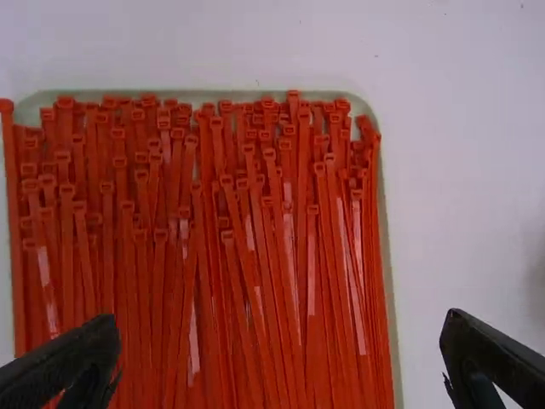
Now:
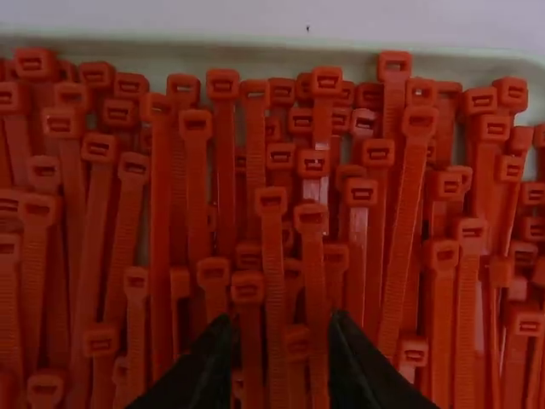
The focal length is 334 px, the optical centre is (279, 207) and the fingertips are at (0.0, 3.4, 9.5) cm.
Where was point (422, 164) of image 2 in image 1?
[307, 133]
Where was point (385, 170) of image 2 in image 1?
[293, 136]
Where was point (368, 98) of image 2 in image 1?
[284, 109]
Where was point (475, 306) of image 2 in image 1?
[335, 189]
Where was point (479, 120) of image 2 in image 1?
[329, 115]
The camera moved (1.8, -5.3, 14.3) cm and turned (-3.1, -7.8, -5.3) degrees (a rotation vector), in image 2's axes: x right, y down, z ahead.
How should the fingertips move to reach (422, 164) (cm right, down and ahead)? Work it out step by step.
Same point in image 1: (307, 133)
Lens distortion: small
With the camera's turn undone = (307, 133) rotated by (3.1, 7.8, 5.3) degrees = (362, 117)
Shift in x = 362 - 422 = -60 px
Pixels from centre = 362 - 279 = 83 px
Depth = (focal length · move right - pixels from centre · move ahead) / shift = (334 · 1.8 - 83 · 14.3) / (-60) = (601.2 - 1186.9) / (-60) = -585.7 / (-60) = 9.8 cm
Right of the camera = (x - centre x) · depth / focal length = (422 - 279) · 9.8 / 334 = 4.2 cm
Down from the camera = (y - centre y) · depth / focal length = (164 - 207) · 9.8 / 334 = -1.3 cm
Offset = (right, down, depth) - fingertips = (4.2, -1.3, 9.8) - (0.0, 3.4, 9.5) = (4.2, -4.7, 0.3) cm
Would the fingertips close on that exact spot? no
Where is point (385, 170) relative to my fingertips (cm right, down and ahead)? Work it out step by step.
Same point in image 1: (293, 136)
Lens distortion: small
With the camera's turn undone = (293, 136) rotated by (3.1, 7.8, 5.3) degrees = (347, 119)
Shift in y = 119 - 170 = -51 px
Pixels from centre = 119 - 207 = -88 px
Depth = (focal length · move down - pixels from centre · move ahead) / shift = (334 · (-5.3) - (-88) · 14.3) / (-51) = (-1770.2 - (-1258.4)) / (-51) = -511.8 / (-51) = 10.0 cm
Right of the camera = (x - centre x) · depth / focal length = (385 - 279) · 10.0 / 334 = 3.2 cm
Down from the camera = (y - centre y) · depth / focal length = (170 - 207) · 10.0 / 334 = -1.1 cm
Offset = (right, down, depth) - fingertips = (3.2, -1.1, 10.0) - (0.0, 3.4, 9.5) = (3.2, -4.5, 0.5) cm
Would the fingertips close on that exact spot? no
